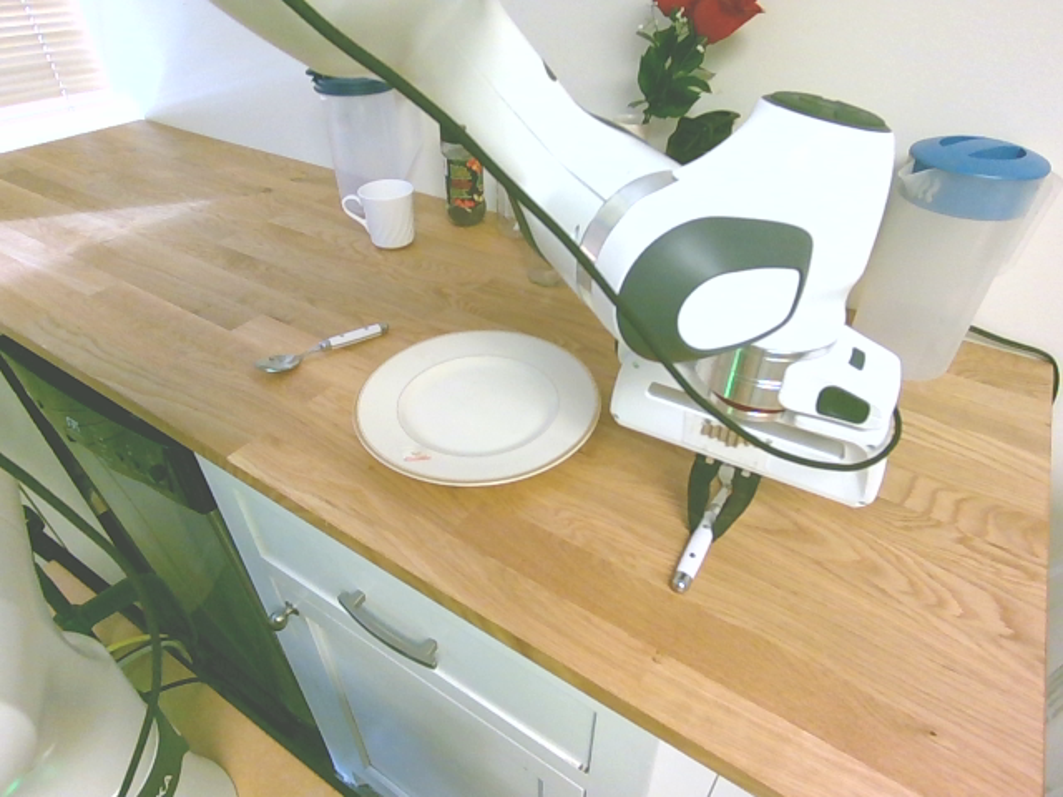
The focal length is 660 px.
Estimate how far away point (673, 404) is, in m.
0.483
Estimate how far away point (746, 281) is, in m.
0.319
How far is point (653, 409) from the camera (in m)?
0.495
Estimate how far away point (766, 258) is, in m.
0.315
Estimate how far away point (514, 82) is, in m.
0.342
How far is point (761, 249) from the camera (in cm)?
31.4
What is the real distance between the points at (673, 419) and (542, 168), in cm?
20.9
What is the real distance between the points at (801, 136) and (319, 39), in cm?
22.7
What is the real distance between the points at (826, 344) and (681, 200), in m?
0.145
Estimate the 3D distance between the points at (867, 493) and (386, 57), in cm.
39.3
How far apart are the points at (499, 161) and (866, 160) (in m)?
0.190
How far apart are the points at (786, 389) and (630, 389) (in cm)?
12.3
